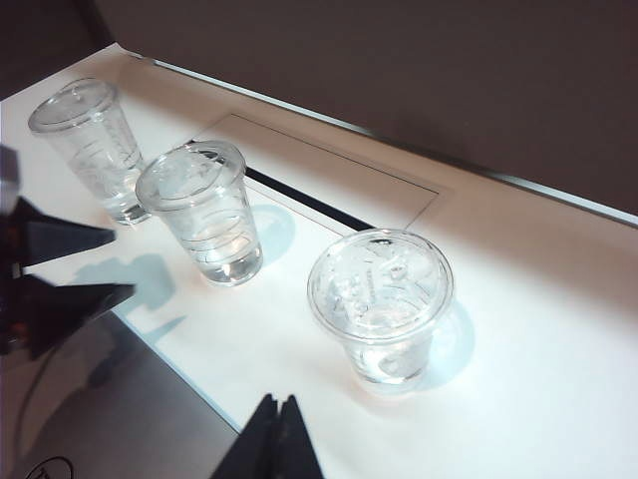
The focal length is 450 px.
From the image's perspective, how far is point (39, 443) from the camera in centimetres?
35.4

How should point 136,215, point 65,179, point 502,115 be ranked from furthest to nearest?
1. point 65,179
2. point 136,215
3. point 502,115

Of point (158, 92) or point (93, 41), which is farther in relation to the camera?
point (93, 41)

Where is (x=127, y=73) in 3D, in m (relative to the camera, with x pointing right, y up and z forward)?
(-0.392, 0.327, 0.905)

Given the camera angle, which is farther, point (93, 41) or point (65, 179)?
point (93, 41)

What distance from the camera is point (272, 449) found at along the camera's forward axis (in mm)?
89

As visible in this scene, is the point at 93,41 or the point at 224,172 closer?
the point at 224,172

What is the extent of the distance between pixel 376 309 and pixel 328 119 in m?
0.417

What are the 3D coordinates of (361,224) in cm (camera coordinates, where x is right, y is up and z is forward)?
(4.0, 1.5, 49.0)

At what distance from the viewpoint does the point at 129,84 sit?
2.843 ft

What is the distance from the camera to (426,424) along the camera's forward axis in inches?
13.09

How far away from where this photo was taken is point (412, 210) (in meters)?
0.491

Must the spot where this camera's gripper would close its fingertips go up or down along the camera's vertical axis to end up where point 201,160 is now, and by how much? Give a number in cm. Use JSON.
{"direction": "up", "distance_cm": 10.7}

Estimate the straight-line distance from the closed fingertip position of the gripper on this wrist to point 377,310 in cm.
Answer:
19.0

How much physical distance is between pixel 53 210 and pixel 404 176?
1.535 ft

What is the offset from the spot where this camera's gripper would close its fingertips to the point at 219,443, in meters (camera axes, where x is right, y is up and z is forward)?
(-0.067, -0.111, 0.234)

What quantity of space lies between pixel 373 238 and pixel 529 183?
0.831ft

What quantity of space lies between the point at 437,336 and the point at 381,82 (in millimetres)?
284

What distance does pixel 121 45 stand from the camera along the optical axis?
37.21 inches

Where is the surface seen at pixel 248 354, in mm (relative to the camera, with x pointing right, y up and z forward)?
(-67, -103, 400)

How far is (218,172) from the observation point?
39.1 centimetres

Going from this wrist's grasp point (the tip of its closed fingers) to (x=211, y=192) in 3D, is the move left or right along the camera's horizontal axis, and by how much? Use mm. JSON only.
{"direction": "left", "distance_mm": 85}

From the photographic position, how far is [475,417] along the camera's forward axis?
1.082 ft

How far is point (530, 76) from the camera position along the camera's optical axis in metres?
0.379

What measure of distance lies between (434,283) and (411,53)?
0.864 feet

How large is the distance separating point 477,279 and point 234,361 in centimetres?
22.9

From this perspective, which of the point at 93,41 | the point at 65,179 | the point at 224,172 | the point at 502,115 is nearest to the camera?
the point at 224,172
